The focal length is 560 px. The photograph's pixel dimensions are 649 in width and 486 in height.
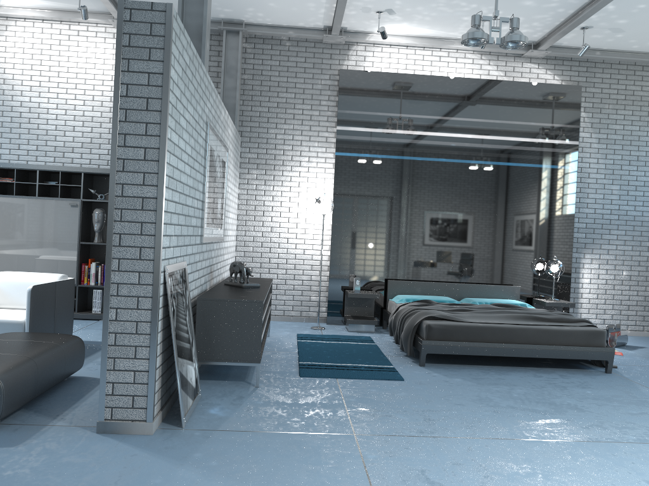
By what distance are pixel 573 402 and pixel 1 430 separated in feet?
13.1

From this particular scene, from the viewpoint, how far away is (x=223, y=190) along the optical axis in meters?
5.93

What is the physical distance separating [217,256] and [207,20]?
90.6 inches

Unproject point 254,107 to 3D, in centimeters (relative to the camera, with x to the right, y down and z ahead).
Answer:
(-96, -186, 774)

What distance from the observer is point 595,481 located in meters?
2.92

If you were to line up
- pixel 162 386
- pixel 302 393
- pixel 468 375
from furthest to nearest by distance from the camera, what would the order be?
pixel 468 375, pixel 302 393, pixel 162 386

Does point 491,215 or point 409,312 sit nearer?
point 409,312

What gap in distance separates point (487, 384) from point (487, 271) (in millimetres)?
3199

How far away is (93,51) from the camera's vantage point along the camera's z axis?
7594 millimetres

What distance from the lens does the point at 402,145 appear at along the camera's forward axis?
7714 millimetres

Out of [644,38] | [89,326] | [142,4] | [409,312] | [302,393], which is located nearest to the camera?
[142,4]

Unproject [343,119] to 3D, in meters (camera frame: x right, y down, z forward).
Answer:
(0.26, -1.68, 7.66)

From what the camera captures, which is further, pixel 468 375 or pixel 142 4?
pixel 468 375

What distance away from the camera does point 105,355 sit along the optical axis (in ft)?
10.6

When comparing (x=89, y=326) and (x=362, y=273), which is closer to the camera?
(x=89, y=326)

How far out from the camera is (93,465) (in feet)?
9.20

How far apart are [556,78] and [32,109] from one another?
7.26 m

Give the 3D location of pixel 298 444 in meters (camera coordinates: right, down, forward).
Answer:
(-0.15, 1.16, 3.23)

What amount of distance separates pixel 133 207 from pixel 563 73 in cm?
690

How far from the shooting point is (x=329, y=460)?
302 centimetres

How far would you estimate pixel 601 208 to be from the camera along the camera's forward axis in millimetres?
8048

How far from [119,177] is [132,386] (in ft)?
3.97

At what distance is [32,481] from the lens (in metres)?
2.59
